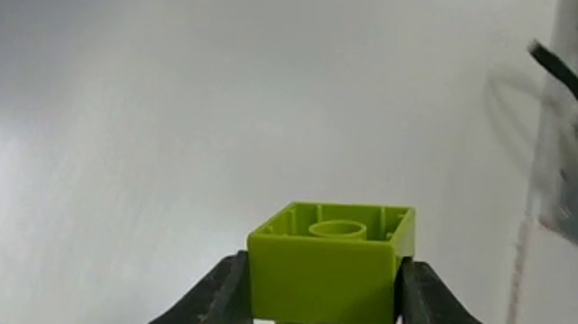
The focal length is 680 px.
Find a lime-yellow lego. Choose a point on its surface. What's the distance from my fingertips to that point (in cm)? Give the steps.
Where the fingertips would meet: at (328, 275), depth ≈ 14.9 cm
Lime-yellow lego: at (323, 259), depth ≈ 13.9 cm
Ahead = object depth − fingertip depth = 13.9 − 14.9 = -1.0 cm
Right of the fingertips ≈ 0.0 cm
Down from the fingertips ≈ -0.5 cm
Total distance = √(ahead² + right² + down²) = √((-1.0)² + 0.0² + (-0.5)²) = 1.1 cm
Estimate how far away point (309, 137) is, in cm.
34.7
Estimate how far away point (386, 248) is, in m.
0.137
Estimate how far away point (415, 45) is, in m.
0.406
